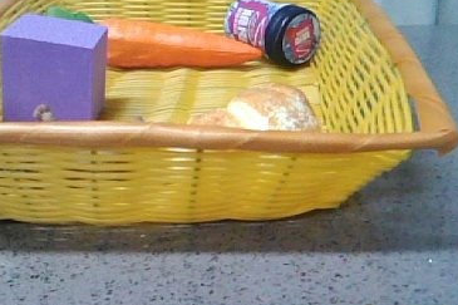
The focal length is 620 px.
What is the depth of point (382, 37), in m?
0.381
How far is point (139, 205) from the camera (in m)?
0.291
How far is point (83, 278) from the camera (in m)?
0.277
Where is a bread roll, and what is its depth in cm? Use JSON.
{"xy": [269, 109], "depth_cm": 30.4}
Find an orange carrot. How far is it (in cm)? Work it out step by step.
Pixel: (177, 44)
Edges: (180, 26), (180, 67)
Apparent size = 67 − 26 = 41 px
Actual size ≈ 3.3 cm
Distance = focal length × actual size ÷ apparent size = 620 × 3.3 ÷ 41 = 49.9 cm
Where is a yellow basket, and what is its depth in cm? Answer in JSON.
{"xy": [127, 173], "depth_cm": 27.1}
